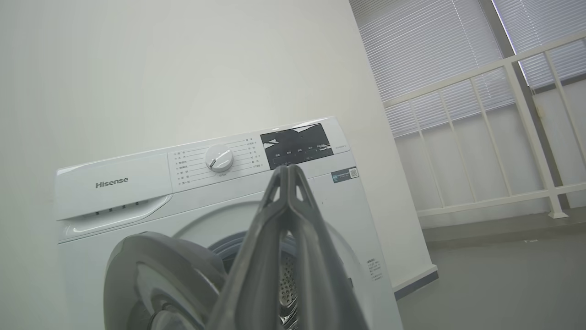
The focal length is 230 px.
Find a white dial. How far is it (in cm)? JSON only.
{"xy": [218, 154], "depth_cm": 45.8}
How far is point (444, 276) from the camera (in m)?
1.183
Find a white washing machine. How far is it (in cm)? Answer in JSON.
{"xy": [181, 191], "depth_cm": 43.4}
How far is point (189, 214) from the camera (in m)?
0.429
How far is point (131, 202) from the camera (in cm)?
40.8
